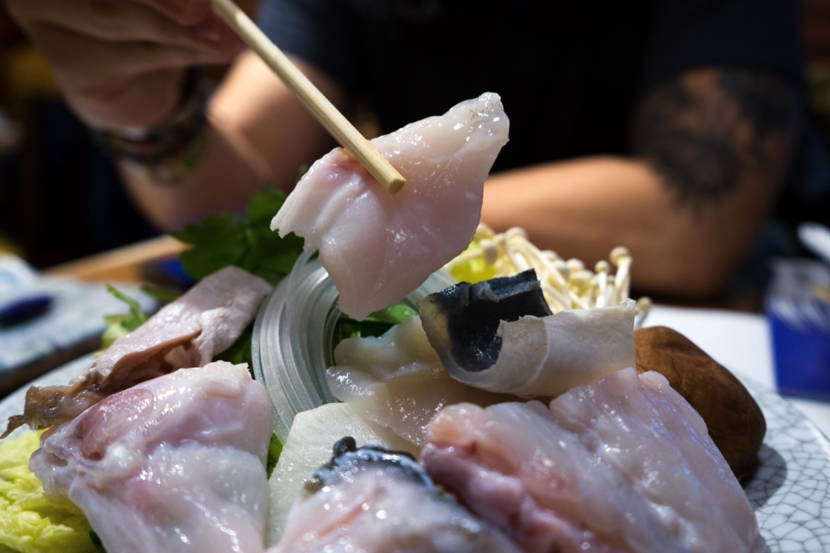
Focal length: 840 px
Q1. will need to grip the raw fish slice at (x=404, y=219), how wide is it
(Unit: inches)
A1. 1.7in

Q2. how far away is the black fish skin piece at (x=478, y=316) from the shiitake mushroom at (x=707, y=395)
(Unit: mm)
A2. 77mm

